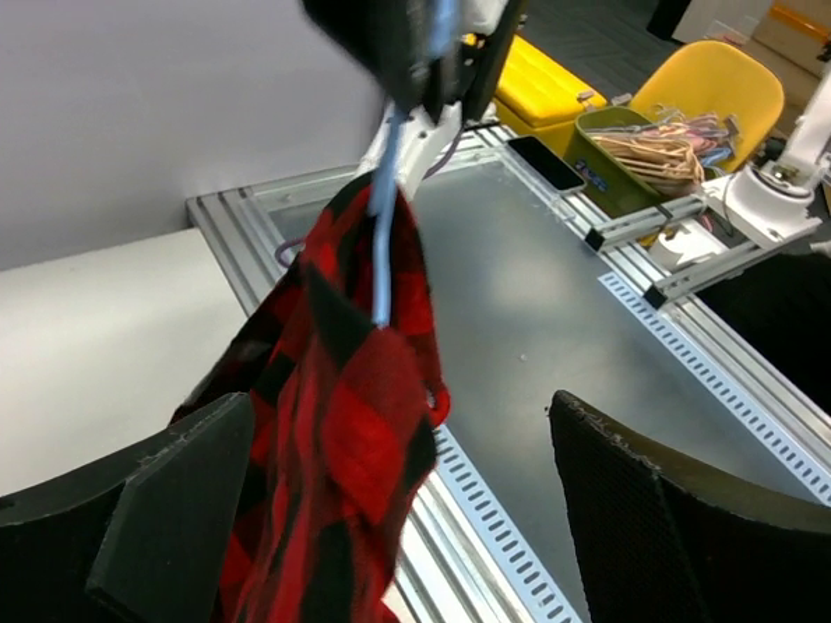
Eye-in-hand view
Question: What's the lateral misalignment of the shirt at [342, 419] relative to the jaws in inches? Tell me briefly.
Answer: 0.5 in left or so.

